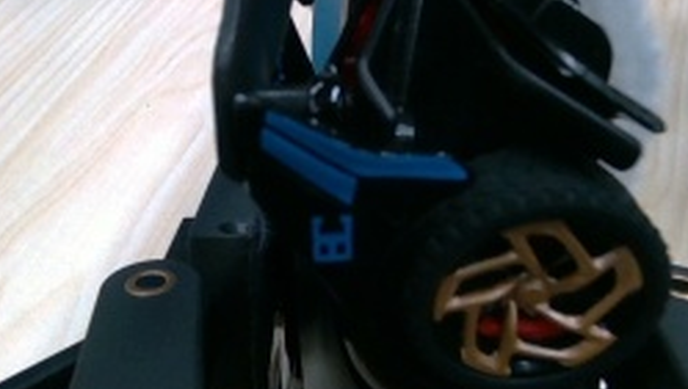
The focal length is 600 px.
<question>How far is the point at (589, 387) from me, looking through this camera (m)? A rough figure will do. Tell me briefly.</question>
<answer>0.07 m, roughly.</answer>
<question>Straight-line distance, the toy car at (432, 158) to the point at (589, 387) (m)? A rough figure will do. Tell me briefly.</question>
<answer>It comes to 0.03 m.</answer>
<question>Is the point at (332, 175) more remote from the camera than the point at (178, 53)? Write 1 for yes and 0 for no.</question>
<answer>0</answer>
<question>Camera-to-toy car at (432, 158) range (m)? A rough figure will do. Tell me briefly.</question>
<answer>About 0.06 m from the camera.</answer>
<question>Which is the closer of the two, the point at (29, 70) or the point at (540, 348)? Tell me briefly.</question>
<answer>That's the point at (540, 348).</answer>
